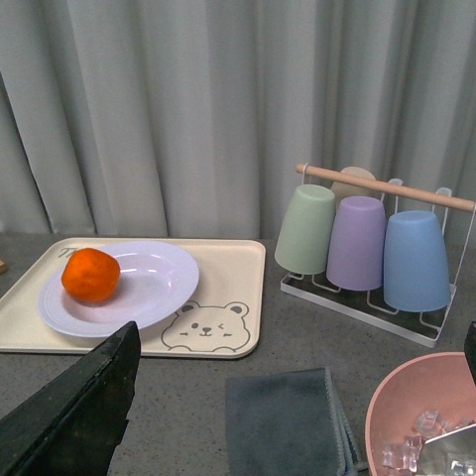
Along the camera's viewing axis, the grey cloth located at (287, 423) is 40cm out.
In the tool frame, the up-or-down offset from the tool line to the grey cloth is 29cm down.
